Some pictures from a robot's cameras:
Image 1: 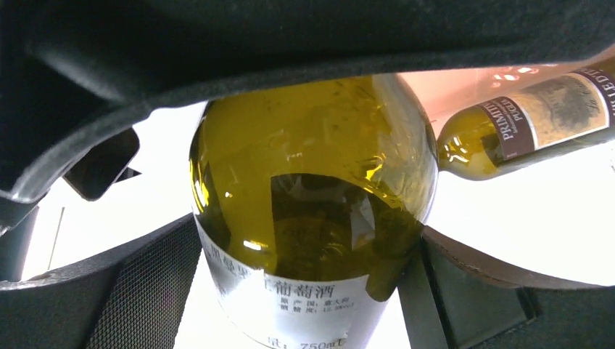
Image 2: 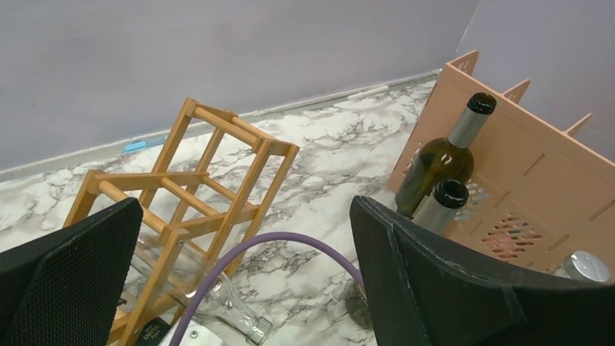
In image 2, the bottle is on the right.
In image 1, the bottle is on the right.
